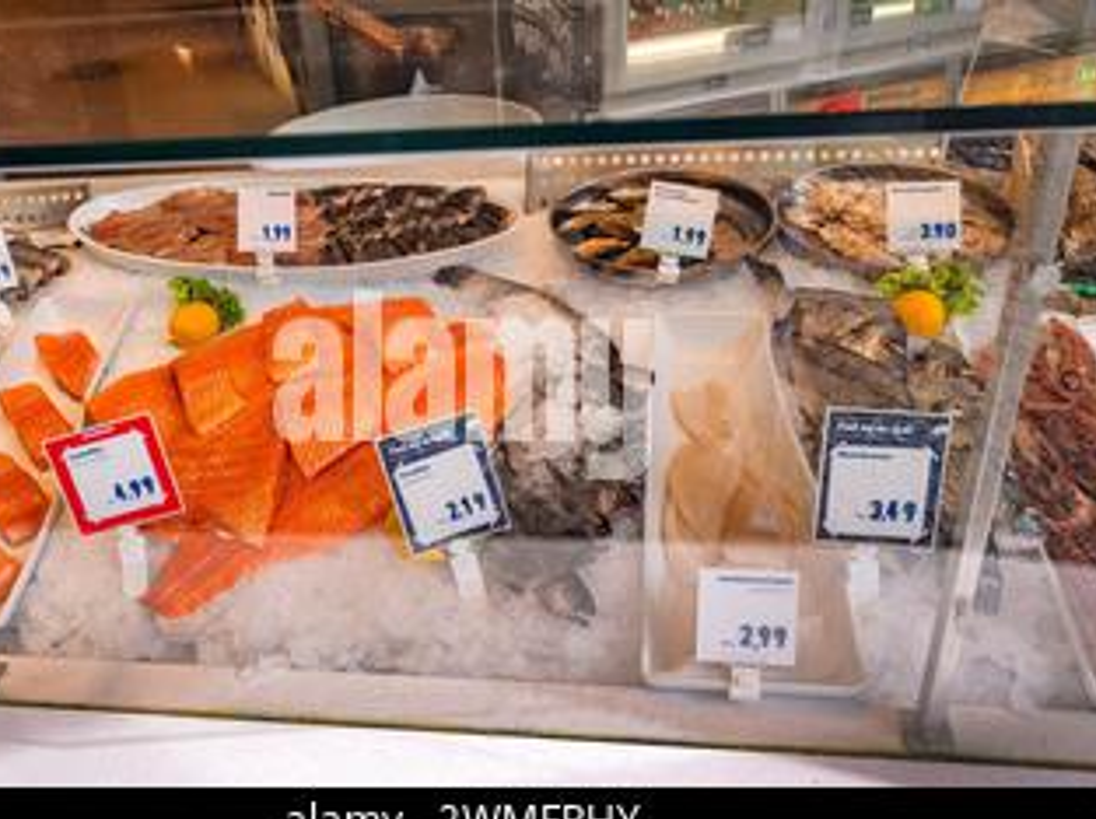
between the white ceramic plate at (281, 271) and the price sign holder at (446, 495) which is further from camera white ceramic plate
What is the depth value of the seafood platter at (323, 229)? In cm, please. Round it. 167
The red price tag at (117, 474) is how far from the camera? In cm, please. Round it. 119
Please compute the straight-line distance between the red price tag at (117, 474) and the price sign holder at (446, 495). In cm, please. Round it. 32
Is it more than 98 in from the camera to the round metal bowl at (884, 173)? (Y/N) N
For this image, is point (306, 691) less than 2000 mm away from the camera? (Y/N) Y
